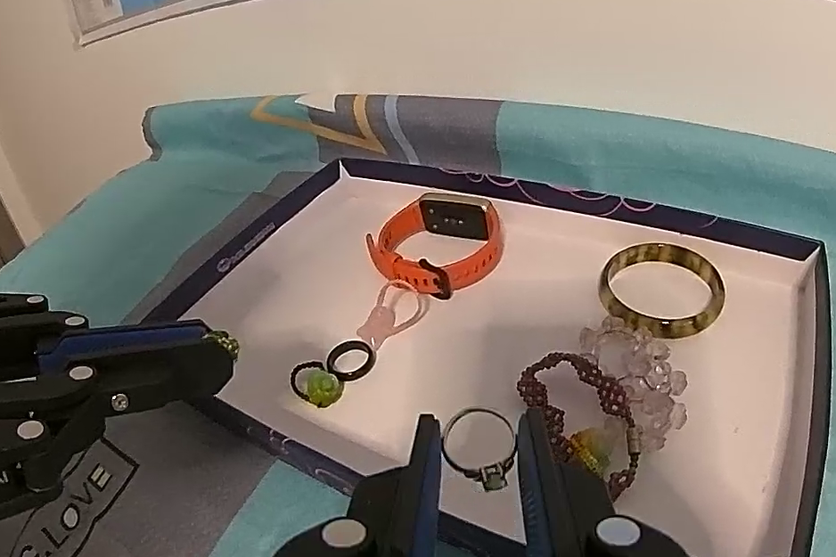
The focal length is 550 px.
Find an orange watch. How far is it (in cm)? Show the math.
Position in the image: (454, 217)
Edge pixels: (389, 280), (495, 207)
Apparent size = √((495 − 389)² + (280 − 207)²) = 129 px
True size ≈ 6.9 cm
Depth = focal length × true size ÷ apparent size = 550 × 6.9 ÷ 129 = 29.4 cm
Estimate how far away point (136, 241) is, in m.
0.369
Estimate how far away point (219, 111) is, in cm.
47.0
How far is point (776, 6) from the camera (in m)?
0.245
